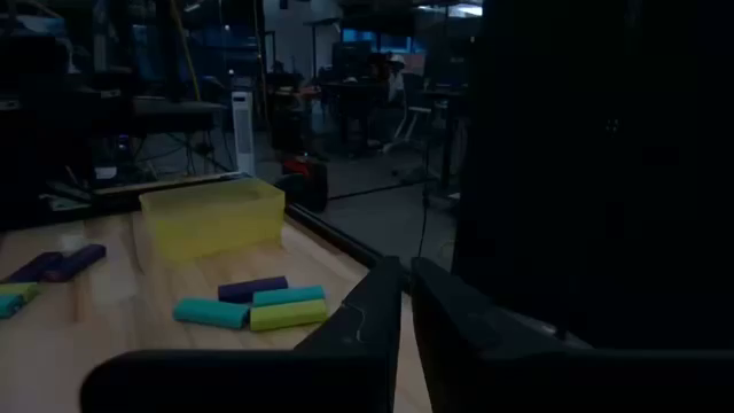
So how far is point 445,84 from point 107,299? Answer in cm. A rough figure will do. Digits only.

292

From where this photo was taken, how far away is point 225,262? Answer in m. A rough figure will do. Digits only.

0.50

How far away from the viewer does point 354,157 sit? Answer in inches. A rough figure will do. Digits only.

182

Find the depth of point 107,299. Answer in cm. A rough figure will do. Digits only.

40

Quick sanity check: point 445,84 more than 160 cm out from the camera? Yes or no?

Yes.

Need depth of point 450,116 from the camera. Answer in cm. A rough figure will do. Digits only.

320

